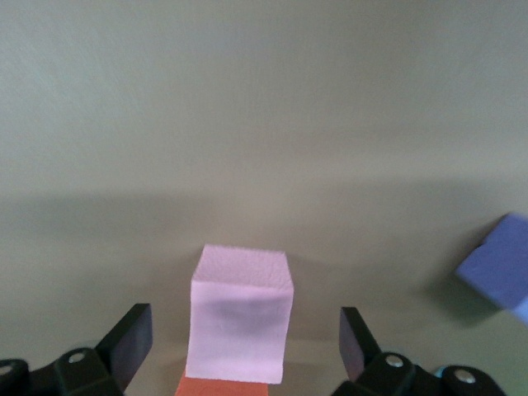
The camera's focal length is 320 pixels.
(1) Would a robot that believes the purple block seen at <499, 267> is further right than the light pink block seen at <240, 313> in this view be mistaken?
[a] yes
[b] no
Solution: b
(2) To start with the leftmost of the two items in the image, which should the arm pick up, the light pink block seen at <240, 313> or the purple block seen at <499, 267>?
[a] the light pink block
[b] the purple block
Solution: a
